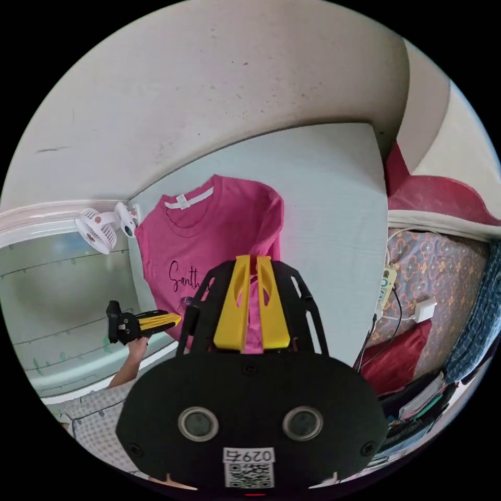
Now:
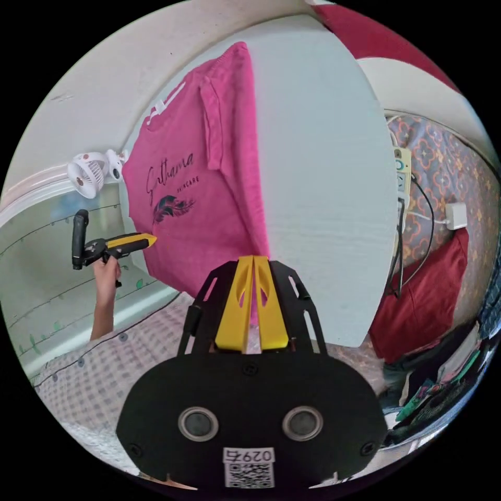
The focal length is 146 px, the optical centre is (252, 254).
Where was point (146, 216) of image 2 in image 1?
[170, 297]
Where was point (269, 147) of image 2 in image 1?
hidden
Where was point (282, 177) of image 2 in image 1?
hidden
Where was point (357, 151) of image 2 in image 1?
[342, 337]
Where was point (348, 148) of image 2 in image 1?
[337, 335]
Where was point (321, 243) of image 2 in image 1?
hidden
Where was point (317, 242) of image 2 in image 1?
hidden
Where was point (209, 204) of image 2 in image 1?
hidden
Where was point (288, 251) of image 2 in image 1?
hidden
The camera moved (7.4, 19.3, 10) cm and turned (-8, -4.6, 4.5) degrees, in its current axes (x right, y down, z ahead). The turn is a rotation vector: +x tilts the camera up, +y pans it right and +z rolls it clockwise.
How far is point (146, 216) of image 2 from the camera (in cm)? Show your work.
In image 1: (170, 297)
Lens distortion: too large to triangulate
Depth by eye ≈ 33.9 cm
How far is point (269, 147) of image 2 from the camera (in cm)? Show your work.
In image 1: hidden, so can't triangulate
Depth by eye ≈ 13.9 cm
